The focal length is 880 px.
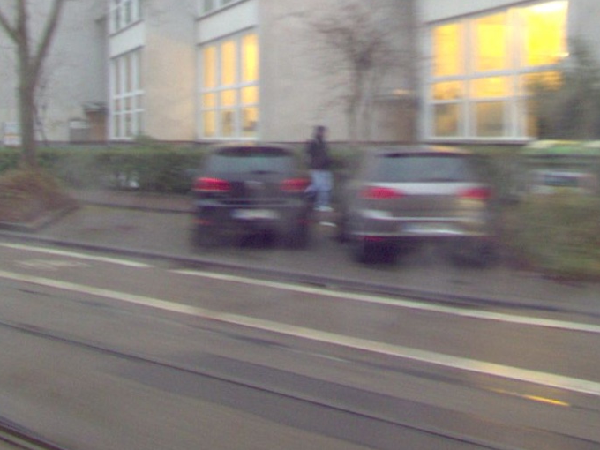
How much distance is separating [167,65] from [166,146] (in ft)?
7.92

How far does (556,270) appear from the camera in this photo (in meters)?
9.94

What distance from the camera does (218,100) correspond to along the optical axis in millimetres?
25468

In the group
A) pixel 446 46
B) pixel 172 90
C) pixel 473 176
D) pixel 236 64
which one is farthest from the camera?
pixel 172 90

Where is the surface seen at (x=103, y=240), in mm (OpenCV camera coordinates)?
(-3054, 221, 13720)

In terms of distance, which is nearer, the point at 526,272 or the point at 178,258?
the point at 526,272

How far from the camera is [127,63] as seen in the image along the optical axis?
29622mm

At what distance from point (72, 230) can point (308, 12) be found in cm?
983

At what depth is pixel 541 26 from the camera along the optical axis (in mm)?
22985

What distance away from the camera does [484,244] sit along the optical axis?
34.1 feet

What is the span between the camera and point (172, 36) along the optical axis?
87.2 feet

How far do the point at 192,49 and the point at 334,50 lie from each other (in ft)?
19.5

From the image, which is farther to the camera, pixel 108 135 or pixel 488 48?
pixel 108 135

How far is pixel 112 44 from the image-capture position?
3089 centimetres

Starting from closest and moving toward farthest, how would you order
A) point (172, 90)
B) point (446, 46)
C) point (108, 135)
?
point (446, 46), point (172, 90), point (108, 135)

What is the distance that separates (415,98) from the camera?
22043 mm

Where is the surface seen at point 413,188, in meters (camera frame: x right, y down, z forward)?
(1.33, -0.43, 10.45)

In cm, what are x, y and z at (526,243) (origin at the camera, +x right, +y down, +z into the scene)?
(278, 20, 1097)

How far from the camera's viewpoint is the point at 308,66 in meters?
22.6

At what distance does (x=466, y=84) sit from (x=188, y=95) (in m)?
9.74

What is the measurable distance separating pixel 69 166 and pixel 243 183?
48.4 ft

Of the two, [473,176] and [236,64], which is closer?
[473,176]

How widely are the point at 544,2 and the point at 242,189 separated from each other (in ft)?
30.1
